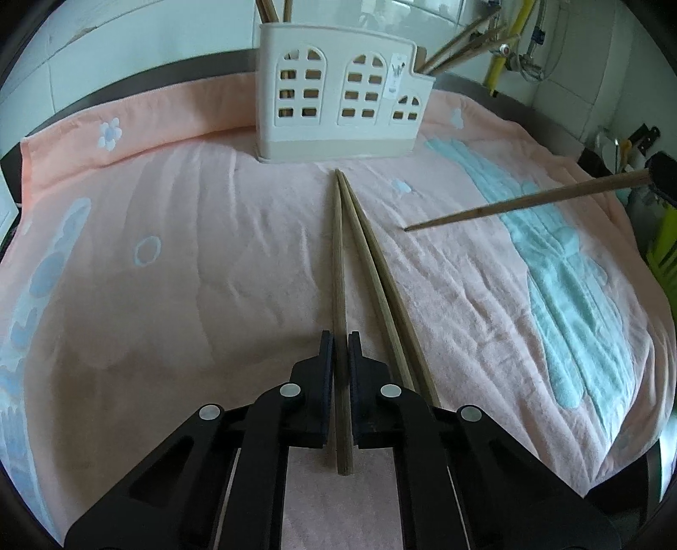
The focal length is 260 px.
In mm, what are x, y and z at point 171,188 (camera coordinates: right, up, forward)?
(-159, 80, 197)

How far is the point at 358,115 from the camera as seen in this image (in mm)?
228

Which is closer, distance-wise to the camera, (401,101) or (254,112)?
(401,101)

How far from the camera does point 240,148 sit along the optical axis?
9.93 inches

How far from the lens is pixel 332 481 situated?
0.086m

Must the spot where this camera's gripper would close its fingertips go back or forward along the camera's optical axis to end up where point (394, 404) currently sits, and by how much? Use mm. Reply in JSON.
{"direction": "back", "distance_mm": 59}

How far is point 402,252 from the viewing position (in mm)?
179

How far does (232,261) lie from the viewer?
0.154 m

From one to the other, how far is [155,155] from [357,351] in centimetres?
32.0

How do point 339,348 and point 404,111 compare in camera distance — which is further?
point 404,111

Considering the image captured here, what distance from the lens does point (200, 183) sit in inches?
8.04

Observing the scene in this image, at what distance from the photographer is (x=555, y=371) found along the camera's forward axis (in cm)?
12.8

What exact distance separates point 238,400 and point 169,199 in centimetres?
18.0

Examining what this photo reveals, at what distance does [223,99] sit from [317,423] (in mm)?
341

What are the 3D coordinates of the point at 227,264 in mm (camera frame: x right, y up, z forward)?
(-71, 6, 152)

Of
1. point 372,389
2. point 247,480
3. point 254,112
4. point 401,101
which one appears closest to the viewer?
point 247,480

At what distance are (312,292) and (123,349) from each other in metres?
0.119

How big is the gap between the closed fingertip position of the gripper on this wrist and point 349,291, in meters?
0.033

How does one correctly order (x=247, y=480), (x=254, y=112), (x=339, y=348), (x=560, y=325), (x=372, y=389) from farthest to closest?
1. (x=254, y=112)
2. (x=560, y=325)
3. (x=339, y=348)
4. (x=372, y=389)
5. (x=247, y=480)

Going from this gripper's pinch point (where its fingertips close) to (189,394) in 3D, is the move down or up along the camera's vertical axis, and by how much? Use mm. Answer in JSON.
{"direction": "down", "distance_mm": 24}

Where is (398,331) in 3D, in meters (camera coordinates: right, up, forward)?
(0.032, -0.032, 0.139)

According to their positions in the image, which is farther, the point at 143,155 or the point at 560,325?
the point at 143,155

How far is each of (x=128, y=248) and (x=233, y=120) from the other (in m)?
0.213

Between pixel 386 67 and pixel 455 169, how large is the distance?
6.26 inches

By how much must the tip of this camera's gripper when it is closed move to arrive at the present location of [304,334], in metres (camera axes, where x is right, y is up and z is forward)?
(-0.019, 0.004, 0.000)

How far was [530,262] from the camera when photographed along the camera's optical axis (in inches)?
7.75

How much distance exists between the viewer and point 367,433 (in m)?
0.064
